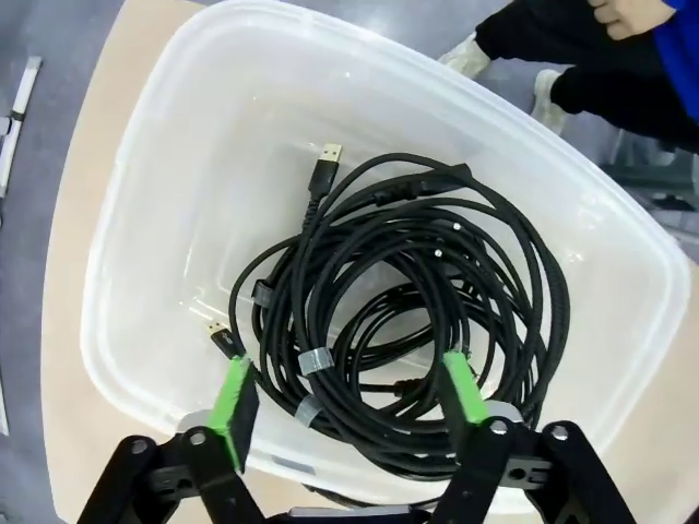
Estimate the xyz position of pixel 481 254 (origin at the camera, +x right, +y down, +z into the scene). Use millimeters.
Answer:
(81, -9, 231)

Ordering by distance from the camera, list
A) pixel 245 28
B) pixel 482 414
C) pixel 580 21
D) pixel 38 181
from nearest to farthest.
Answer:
pixel 482 414 → pixel 245 28 → pixel 580 21 → pixel 38 181

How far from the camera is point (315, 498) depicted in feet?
1.15

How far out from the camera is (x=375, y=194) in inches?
9.46

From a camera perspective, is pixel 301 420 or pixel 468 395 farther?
pixel 301 420

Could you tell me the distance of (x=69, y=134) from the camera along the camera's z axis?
1014 mm

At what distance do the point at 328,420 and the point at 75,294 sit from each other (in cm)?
23.4

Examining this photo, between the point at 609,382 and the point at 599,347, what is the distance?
30 millimetres

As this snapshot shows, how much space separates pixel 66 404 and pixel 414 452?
333mm

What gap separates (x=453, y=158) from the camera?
0.775ft

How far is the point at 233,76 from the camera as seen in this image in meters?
0.19

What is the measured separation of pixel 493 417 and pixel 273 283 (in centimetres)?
17.4

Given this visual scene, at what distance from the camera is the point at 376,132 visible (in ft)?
0.81

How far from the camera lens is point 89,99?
0.772 ft

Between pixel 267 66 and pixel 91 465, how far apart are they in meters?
0.42

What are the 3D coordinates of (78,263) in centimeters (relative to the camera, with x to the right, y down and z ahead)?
(-21.8, -0.5, 26.8)

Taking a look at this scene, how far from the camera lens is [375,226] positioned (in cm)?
22.8

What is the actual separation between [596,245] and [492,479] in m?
0.25

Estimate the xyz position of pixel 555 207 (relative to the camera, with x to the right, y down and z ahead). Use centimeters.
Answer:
(14.0, -4.2, 24.1)

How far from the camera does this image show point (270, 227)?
0.26m

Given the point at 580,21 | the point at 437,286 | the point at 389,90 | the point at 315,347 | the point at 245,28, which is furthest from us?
the point at 580,21

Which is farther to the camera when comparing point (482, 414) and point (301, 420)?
point (301, 420)
